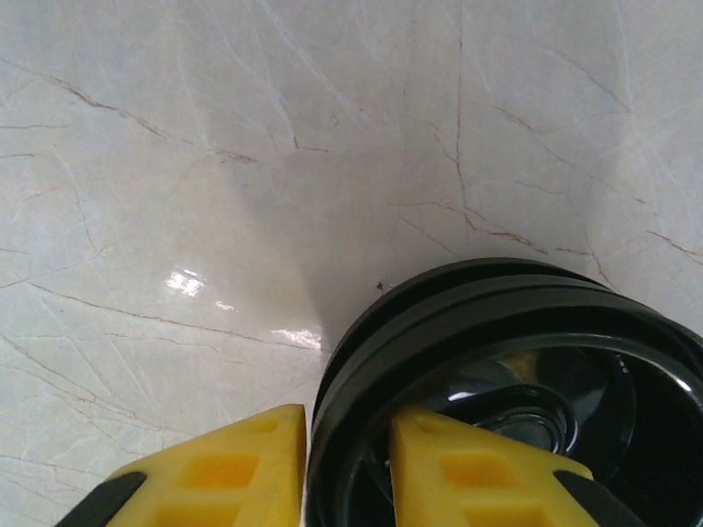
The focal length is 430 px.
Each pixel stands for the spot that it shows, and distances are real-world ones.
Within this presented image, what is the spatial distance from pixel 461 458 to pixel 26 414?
0.427 feet

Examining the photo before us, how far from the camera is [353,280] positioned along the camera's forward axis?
116mm

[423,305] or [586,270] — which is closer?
[423,305]

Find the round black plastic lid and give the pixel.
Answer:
(527, 351)

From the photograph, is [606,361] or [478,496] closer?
[478,496]

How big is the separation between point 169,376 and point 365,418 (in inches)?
2.99

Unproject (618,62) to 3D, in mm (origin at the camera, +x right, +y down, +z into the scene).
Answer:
(63, -47, 99)

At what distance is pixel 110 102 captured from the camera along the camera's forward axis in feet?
0.33

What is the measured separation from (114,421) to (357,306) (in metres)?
0.08

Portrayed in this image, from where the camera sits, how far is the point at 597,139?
0.342 feet

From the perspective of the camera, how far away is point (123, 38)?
0.10m

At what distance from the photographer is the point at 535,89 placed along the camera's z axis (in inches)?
3.97

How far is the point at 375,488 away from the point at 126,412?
0.08m

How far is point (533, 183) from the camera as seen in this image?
4.24 inches

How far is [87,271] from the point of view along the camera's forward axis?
0.12m

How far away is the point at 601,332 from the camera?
7.0 centimetres

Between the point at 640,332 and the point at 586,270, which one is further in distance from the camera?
the point at 586,270

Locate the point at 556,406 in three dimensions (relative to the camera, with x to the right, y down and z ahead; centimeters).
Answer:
(4.9, 3.3, 10.0)
